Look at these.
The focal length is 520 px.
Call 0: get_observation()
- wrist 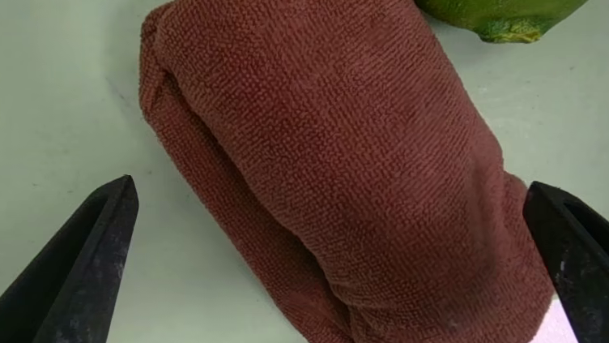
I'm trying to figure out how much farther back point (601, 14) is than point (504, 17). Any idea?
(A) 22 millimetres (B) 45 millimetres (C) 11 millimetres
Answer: (B) 45 millimetres
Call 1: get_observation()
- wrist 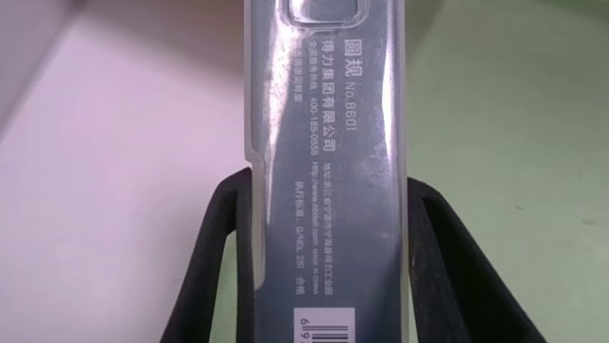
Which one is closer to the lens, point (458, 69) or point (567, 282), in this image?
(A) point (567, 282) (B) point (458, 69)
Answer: (A) point (567, 282)
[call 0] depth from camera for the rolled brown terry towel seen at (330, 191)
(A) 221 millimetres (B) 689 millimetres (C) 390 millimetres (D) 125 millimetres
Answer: (D) 125 millimetres
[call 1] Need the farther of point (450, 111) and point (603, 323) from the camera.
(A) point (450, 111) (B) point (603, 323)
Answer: (A) point (450, 111)
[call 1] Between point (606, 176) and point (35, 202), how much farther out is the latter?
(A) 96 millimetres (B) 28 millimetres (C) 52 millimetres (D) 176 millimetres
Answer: (C) 52 millimetres
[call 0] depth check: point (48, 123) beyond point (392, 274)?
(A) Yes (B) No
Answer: (A) Yes
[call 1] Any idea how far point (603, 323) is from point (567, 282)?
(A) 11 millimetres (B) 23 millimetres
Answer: (B) 23 millimetres
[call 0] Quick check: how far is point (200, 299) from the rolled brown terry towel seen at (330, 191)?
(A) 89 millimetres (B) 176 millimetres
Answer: (A) 89 millimetres
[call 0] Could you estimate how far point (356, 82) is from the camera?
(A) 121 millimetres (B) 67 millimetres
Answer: (A) 121 millimetres
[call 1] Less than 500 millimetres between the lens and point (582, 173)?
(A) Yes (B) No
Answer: (A) Yes
